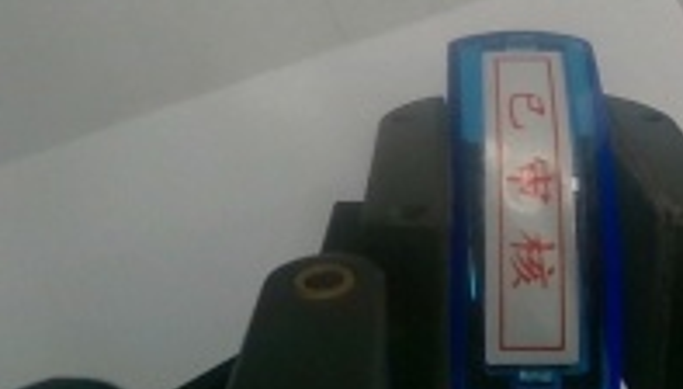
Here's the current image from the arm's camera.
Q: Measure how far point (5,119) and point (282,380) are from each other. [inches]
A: 4.9 in
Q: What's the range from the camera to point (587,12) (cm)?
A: 15.0 cm
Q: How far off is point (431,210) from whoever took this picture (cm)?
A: 7.4 cm
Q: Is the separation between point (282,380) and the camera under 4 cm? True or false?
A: false
